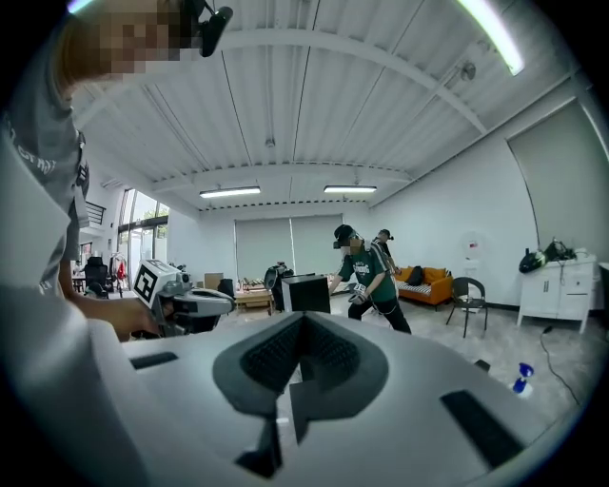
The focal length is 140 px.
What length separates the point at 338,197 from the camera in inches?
159.33

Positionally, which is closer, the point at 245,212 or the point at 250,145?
the point at 250,145

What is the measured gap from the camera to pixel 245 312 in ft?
10.240

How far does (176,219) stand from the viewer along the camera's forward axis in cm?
368.5

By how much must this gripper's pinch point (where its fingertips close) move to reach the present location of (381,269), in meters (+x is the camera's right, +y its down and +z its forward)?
(0.729, 0.201, 1.171)

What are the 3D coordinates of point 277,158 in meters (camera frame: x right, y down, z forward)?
(-0.454, -1.365, 2.100)

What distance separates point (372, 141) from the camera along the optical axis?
1.795m

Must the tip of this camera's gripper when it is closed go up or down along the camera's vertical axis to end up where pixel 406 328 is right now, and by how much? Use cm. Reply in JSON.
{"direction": "down", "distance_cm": 89.9}

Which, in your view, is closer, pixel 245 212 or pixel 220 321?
pixel 220 321

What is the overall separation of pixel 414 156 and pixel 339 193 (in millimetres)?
2053

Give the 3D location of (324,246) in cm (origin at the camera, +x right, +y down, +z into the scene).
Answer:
(60.2, 11.5, 446.1)

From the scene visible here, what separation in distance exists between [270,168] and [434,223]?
3.339 metres

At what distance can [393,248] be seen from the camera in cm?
365.8

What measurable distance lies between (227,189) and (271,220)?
209.2 centimetres

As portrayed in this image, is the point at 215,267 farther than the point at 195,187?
Yes

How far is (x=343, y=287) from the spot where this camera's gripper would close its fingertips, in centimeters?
449.2

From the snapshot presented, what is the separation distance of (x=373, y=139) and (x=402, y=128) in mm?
445

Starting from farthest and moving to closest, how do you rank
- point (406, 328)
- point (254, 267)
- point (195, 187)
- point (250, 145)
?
1. point (254, 267)
2. point (195, 187)
3. point (250, 145)
4. point (406, 328)

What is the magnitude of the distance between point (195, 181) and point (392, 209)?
4.559m

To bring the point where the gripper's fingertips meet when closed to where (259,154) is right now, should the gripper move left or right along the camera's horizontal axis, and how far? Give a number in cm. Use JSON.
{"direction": "left", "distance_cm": 70.2}

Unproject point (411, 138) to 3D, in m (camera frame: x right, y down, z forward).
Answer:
(1.635, -1.621, 1.631)

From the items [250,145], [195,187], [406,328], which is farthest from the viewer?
[195,187]

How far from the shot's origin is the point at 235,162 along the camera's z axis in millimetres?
2016

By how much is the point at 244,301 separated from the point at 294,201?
302.3cm

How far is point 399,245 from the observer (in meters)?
3.447

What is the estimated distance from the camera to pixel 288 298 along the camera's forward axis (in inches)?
44.74

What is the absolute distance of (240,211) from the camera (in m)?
4.084
